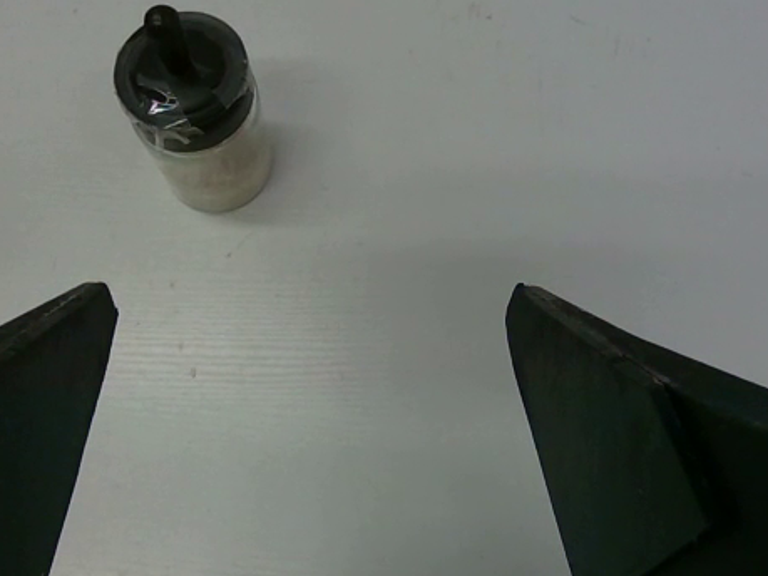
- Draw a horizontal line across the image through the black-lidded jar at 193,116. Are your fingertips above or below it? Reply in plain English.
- The fingertips appear below the black-lidded jar at 193,116 in the image.
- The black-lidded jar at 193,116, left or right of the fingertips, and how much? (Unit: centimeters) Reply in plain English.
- I need to move sideways to line up with the black-lidded jar at 193,116, and the move is 5 cm to the left.
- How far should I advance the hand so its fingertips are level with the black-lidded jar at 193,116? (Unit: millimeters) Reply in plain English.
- In the gripper's forward direction, the gap from the tips to the black-lidded jar at 193,116 measures 135 mm.
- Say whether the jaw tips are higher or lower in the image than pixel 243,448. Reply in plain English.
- The jaw tips are higher in the image.
